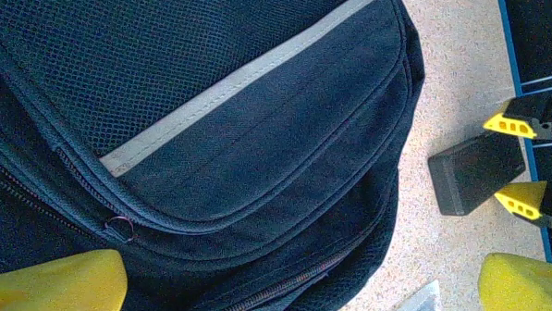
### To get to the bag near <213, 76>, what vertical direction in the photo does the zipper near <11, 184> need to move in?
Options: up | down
up

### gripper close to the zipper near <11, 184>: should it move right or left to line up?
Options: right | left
left

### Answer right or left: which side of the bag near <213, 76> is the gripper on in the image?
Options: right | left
right

